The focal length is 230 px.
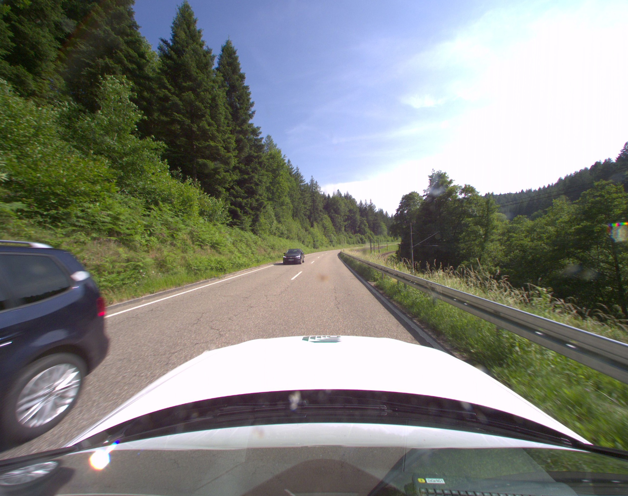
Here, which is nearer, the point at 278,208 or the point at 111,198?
the point at 111,198

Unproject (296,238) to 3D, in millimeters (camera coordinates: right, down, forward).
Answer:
(-5362, -1851, 57467)

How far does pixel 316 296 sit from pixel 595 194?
122 feet

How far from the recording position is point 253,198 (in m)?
28.1

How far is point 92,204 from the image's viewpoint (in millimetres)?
8202

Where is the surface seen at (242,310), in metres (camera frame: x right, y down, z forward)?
(-1.89, 1.58, 5.88)

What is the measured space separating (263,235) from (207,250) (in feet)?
60.7

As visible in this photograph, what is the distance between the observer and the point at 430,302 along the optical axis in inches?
209

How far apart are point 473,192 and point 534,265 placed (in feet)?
82.9

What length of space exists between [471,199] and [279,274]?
55.2 meters

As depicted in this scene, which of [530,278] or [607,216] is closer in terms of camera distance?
[607,216]

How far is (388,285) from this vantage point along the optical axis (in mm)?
8095

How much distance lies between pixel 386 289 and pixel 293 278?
222 inches

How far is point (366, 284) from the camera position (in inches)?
385

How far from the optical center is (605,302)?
86.8 ft

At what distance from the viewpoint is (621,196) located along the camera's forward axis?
83.9ft

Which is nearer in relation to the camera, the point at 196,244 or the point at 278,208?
the point at 196,244

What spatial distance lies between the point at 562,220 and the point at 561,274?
6540mm

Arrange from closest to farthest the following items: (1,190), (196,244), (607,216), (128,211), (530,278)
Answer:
(1,190) < (128,211) < (196,244) < (607,216) < (530,278)

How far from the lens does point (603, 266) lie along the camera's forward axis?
2657cm

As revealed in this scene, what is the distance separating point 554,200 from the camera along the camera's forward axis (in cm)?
3207

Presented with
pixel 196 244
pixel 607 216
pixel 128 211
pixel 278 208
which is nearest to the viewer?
pixel 128 211

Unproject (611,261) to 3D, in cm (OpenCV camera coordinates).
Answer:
(3278, 165, 2631)
